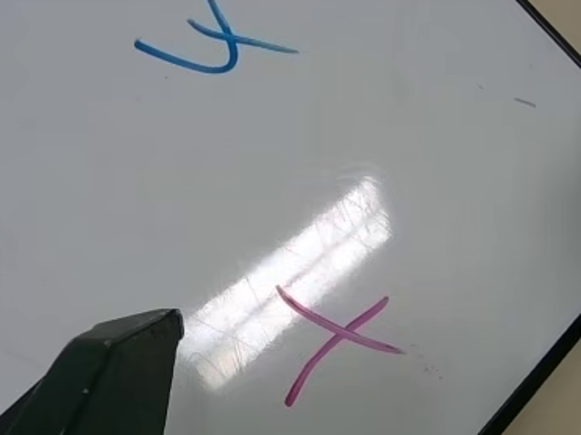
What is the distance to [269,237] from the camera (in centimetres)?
16.5

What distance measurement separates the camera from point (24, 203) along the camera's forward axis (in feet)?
0.501

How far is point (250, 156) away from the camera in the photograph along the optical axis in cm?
17.6

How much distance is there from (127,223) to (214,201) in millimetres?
23

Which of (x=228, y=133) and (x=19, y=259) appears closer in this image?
(x=19, y=259)

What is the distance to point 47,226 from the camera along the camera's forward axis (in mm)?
151

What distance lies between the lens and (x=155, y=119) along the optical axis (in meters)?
0.174

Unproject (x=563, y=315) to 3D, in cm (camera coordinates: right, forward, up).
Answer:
(8.1, 17.6, -2.9)

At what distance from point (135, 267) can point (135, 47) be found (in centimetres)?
6.9

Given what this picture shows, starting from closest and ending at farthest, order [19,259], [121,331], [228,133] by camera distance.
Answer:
[121,331], [19,259], [228,133]

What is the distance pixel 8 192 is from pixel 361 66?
0.111 meters

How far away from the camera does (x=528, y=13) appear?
0.238 meters

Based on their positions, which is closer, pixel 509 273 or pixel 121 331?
pixel 121 331

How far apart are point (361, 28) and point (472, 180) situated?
2.52 inches

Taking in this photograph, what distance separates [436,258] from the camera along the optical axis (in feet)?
0.573

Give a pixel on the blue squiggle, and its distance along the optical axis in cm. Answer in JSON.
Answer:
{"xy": [233, 53], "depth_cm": 19.2}

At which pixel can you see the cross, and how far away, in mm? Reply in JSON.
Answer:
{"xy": [338, 337], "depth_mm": 155}

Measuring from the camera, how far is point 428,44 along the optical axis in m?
0.216

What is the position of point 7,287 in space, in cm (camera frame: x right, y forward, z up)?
(-6.3, 14.2, -1.6)
